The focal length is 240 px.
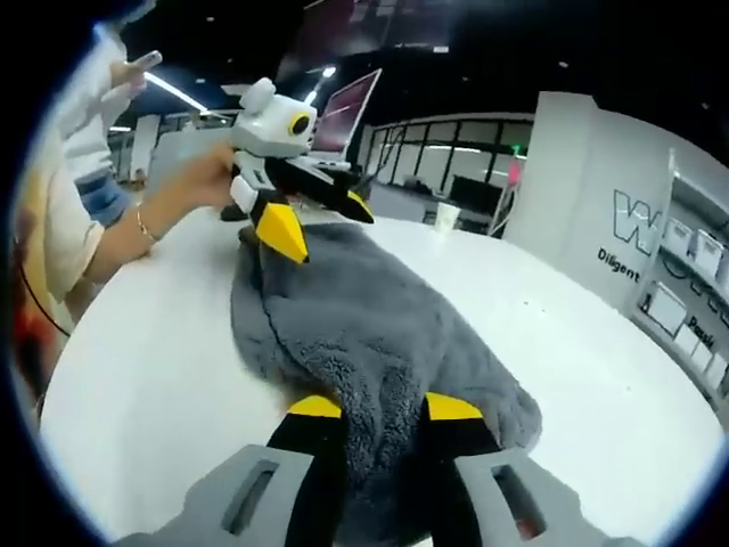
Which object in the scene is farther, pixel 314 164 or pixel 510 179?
pixel 510 179

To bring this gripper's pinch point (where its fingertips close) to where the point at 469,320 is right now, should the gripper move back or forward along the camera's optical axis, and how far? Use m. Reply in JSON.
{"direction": "forward", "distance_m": 0.130}

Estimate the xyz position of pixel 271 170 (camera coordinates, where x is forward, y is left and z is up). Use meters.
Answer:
(0.217, 0.112, 0.120)

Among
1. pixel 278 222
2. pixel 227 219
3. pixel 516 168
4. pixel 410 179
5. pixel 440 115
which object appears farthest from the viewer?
pixel 440 115

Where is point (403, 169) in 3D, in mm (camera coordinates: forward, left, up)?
(5063, -590, 2621)

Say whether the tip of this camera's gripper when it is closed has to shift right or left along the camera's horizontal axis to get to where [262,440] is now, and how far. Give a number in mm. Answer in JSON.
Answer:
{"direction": "left", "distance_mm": 70}

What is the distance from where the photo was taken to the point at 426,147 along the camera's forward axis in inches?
171.58

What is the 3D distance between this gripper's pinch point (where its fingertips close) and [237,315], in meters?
0.131

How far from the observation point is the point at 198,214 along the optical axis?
1.286 ft

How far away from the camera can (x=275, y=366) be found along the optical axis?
0.134 meters

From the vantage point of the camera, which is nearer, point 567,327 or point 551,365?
point 551,365

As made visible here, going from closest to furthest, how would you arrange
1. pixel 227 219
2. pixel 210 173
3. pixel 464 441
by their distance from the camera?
pixel 464 441 → pixel 210 173 → pixel 227 219

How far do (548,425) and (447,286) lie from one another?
23.1 cm

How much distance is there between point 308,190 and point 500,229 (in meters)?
2.676

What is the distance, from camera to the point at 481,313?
0.911 ft

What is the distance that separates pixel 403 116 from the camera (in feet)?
15.460

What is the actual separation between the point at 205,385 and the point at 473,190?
3.742 m

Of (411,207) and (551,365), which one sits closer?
(551,365)

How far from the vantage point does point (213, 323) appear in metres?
0.158

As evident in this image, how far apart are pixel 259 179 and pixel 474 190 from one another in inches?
141.92

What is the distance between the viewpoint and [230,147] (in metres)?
0.181

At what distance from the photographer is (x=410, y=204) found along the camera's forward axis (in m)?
2.222

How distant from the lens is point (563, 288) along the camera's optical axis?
520mm

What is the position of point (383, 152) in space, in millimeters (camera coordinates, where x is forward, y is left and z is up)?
(5559, -138, 3390)

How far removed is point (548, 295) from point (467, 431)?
48.9 centimetres

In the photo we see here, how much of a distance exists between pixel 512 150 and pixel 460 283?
365.4cm

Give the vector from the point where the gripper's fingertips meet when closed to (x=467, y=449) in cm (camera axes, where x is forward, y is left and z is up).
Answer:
(-6.7, -1.7, 0.2)
